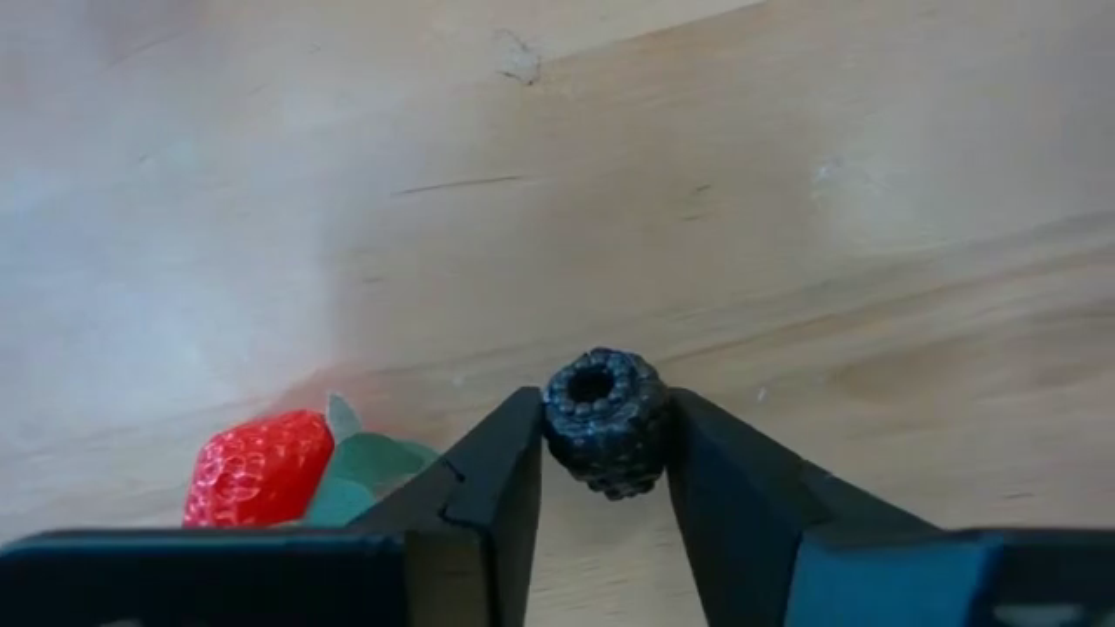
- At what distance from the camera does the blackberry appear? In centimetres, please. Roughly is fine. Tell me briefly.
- 9 cm from the camera.
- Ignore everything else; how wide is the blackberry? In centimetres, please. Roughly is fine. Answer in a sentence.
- My estimate is 2 cm.
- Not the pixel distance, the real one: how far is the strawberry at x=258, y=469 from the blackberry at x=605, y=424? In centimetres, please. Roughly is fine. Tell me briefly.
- About 6 cm, straight-line.
